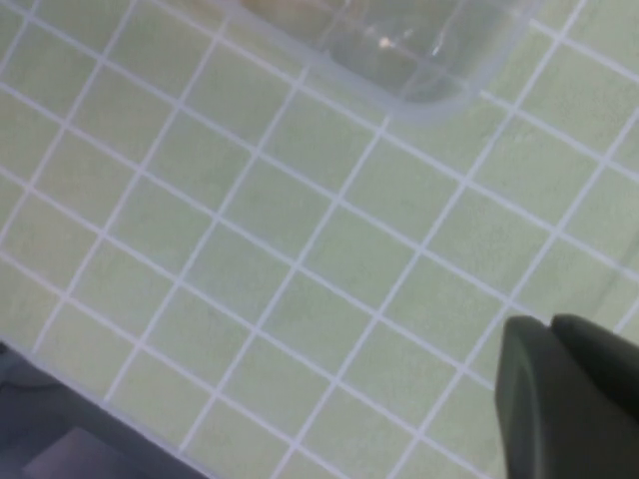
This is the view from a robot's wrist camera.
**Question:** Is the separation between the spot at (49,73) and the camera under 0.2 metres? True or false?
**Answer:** False

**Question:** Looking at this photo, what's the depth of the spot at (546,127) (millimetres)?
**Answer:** 284 millimetres or so.

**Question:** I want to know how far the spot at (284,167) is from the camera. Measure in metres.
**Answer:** The camera is 0.305 metres from the spot at (284,167).

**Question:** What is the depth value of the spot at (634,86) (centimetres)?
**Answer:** Around 27.7 centimetres.

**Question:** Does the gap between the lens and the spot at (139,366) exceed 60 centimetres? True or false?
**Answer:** False

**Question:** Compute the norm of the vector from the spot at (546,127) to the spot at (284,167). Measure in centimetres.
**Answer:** That's roughly 12.6 centimetres.

